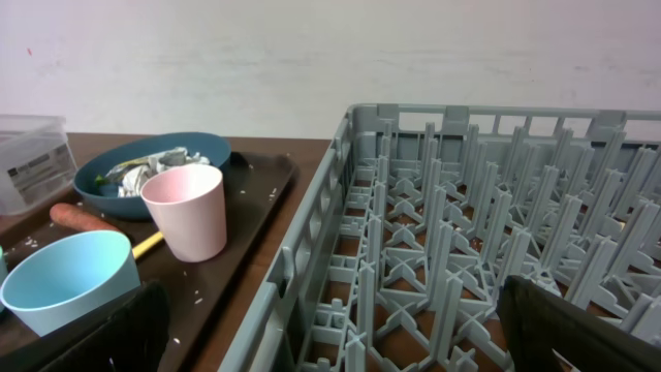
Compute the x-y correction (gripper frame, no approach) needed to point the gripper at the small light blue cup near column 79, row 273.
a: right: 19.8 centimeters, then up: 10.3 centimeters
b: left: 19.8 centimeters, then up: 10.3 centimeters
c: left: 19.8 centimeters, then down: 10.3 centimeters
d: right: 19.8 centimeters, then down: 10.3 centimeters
c
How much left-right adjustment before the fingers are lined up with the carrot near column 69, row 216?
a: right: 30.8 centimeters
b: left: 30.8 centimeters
b
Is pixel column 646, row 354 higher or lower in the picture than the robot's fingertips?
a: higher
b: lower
b
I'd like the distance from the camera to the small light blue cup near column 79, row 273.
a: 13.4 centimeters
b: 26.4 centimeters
b
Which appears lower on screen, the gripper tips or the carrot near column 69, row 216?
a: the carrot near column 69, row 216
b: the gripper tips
b
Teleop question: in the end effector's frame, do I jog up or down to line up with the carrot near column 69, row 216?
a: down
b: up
a
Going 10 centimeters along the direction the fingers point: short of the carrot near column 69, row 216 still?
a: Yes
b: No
a
